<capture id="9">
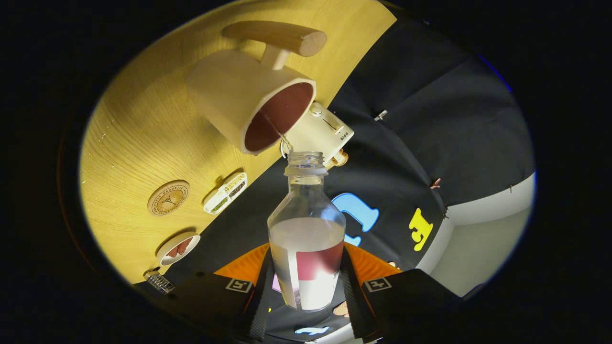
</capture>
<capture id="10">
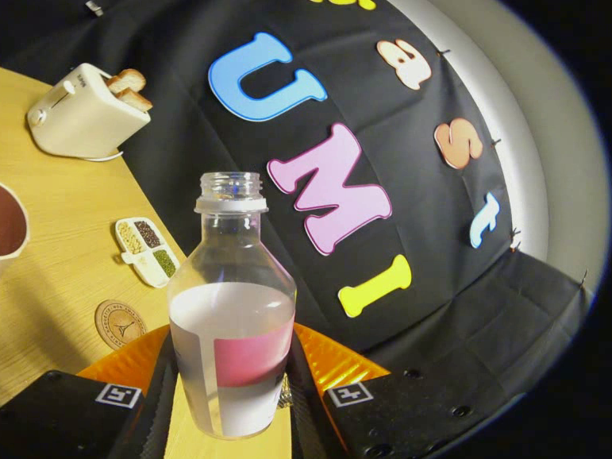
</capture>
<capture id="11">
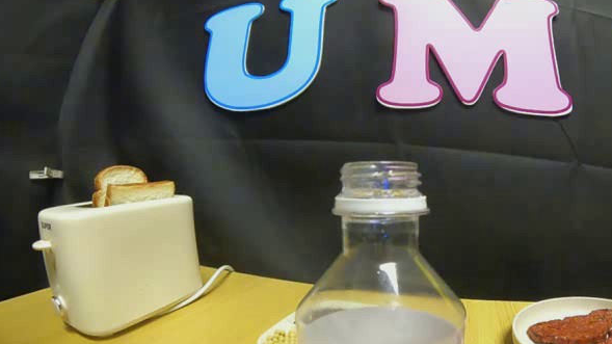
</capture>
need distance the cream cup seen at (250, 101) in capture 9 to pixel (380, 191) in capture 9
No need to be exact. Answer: About 921 millimeters
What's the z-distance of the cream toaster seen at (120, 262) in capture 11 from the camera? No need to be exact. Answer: About 336 millimeters
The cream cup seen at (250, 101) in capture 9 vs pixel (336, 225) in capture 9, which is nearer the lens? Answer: The cream cup seen at (250, 101) in capture 9
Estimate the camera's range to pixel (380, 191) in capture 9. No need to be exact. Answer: About 858 millimeters
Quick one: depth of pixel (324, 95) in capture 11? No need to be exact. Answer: About 592 millimeters
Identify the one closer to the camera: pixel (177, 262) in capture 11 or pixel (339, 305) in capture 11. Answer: Pixel (339, 305) in capture 11
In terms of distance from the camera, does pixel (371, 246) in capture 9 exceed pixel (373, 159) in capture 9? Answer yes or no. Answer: No
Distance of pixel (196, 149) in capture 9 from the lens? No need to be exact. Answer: About 177 millimeters
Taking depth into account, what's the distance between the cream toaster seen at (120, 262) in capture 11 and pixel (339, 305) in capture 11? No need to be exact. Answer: About 337 millimeters
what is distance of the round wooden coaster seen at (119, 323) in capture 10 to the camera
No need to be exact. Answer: About 241 millimeters
